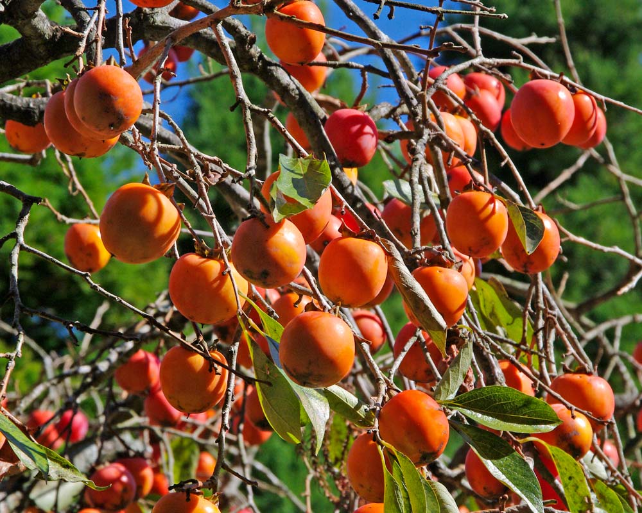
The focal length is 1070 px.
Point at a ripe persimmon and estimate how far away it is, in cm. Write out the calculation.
Pixel: (138, 224)
Edges: (116, 257), (160, 192)
Size in the image = √((160 − 116)² + (257 − 192)²) = 78 px
Real size ≈ 6.3 cm
Distance from the camera = focal length × real size / size in the image = 1070 × 6.3 / 78 = 86.4 cm
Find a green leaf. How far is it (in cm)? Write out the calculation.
Pixel: (505, 409)
Edges: (440, 401), (560, 422)
Size in the image = √((560 − 440)² + (422 − 401)²) = 122 px
Real size ≈ 10.5 cm
Distance from the camera = focal length × real size / size in the image = 1070 × 10.5 / 122 = 92.1 cm
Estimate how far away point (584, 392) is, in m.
1.15
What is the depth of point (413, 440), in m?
0.86
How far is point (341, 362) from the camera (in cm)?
83.8
